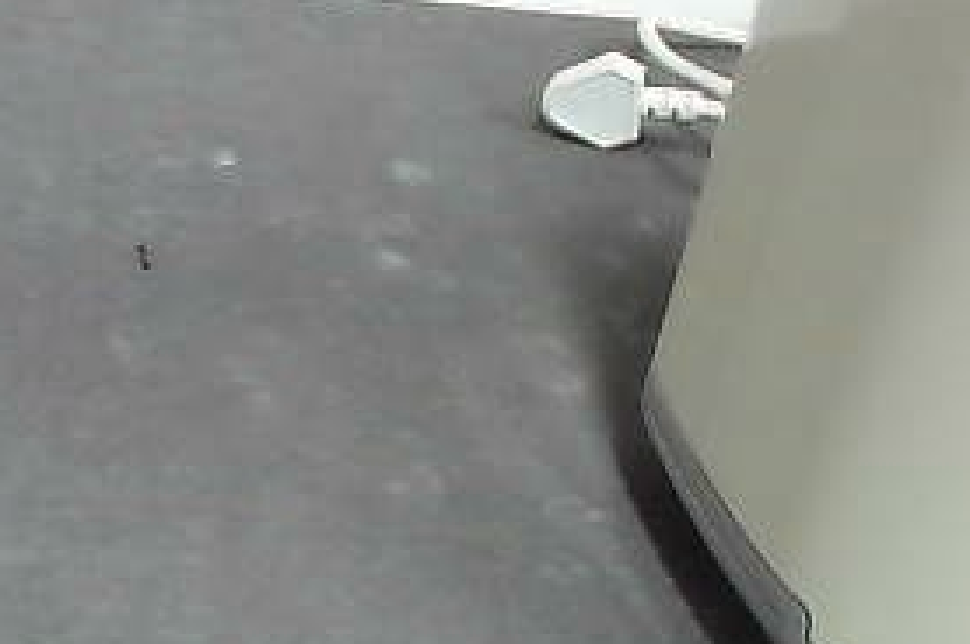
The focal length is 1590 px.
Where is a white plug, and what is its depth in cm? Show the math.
Pixel: (597, 99)
Endpoints: (616, 55), (640, 139)
Apparent size = sqrt((640 - 616)^2 + (139 - 55)^2) = 87 px
Actual size: about 3.2 cm
Depth = focal length * actual size / apparent size = 1590 * 3.2 / 87 = 58.5 cm
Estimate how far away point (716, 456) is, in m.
0.347
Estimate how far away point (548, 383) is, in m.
0.441
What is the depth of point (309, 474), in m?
0.389
